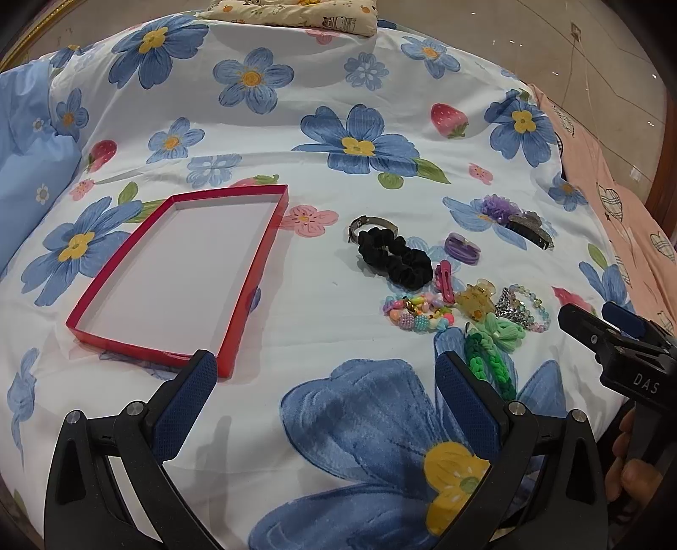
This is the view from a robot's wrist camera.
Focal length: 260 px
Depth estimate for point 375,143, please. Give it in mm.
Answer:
Approximately 539 mm.
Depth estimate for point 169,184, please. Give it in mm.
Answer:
Approximately 423 mm.
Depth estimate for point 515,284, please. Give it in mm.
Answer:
Approximately 266 mm.
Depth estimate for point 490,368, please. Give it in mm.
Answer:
Approximately 176 mm.
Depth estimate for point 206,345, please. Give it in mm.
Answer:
Approximately 202 mm.
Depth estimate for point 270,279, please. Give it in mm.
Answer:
Approximately 260 mm.
